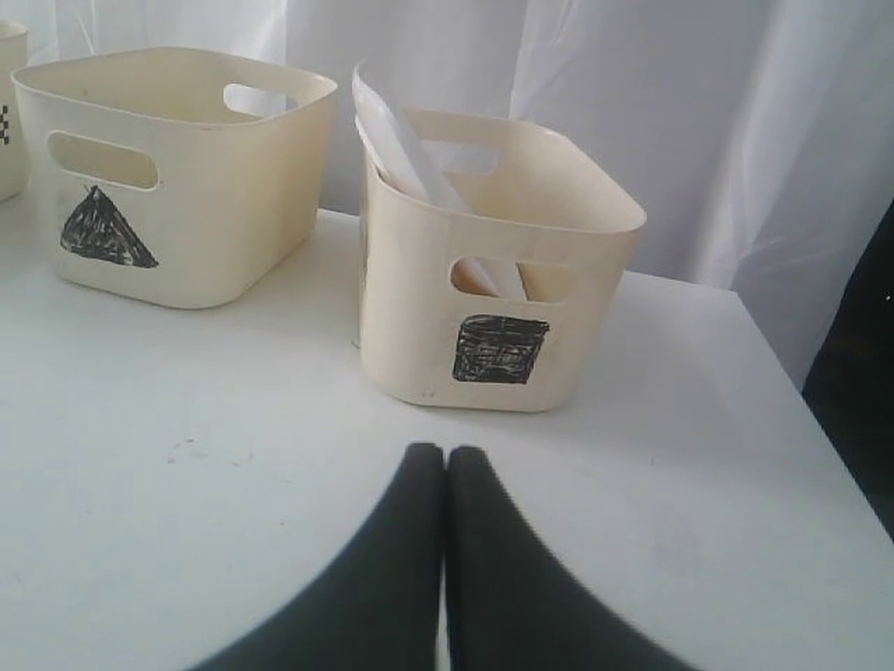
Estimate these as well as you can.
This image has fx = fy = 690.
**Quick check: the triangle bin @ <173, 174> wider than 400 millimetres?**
no

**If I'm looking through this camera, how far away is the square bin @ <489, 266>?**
435 millimetres

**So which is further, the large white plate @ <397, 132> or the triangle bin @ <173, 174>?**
the triangle bin

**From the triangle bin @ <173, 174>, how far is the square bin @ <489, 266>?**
216 millimetres

